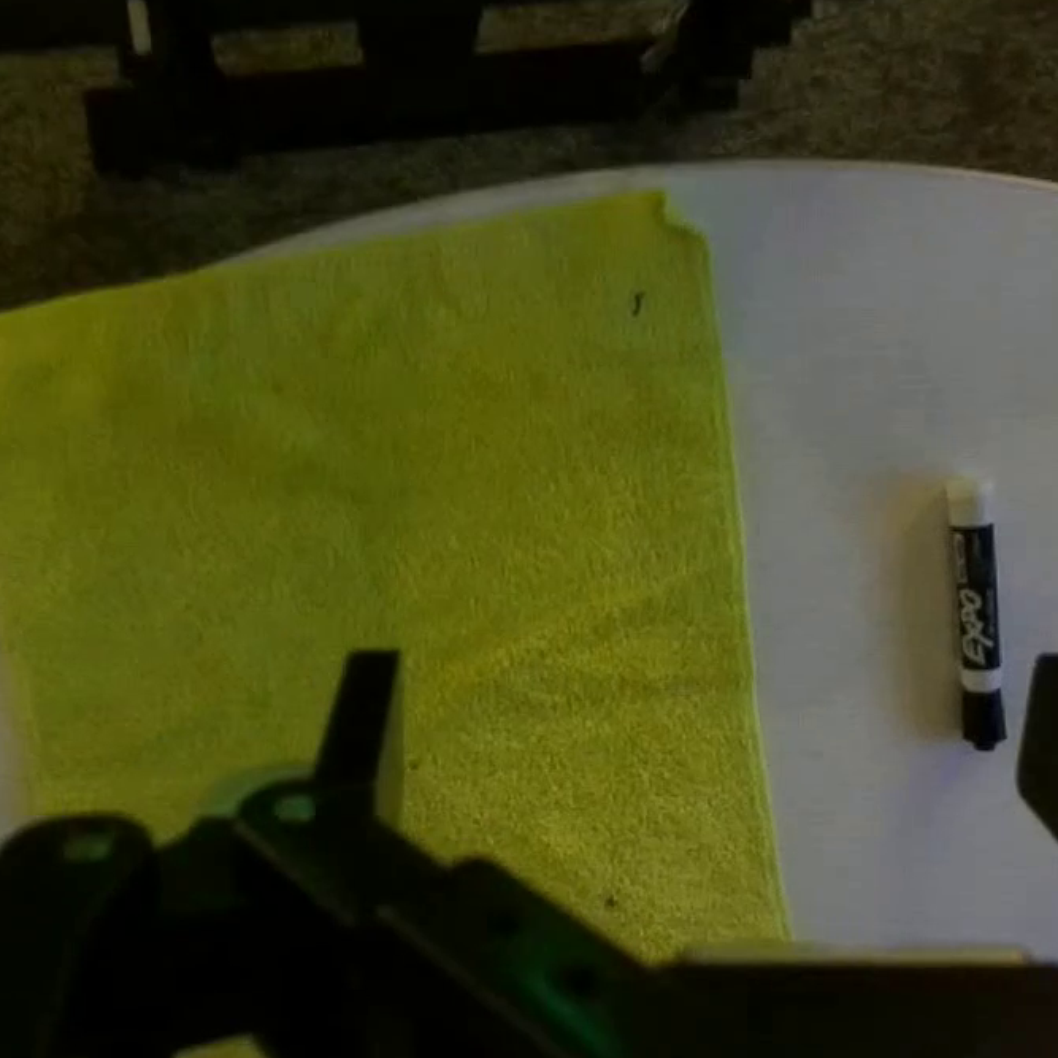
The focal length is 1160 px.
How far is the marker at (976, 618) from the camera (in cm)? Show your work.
True span ~ 12.1 cm
Opposite edges: (966, 477), (986, 751)
Span in the image = sqrt((986 - 966)**2 + (751 - 477)**2) = 275 px
Distance = focal length * true span / span in the image = 1160 * 12.1 / 275 = 51.0 cm
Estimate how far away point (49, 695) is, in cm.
49.5
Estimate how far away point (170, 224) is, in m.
1.183
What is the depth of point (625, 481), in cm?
49.1
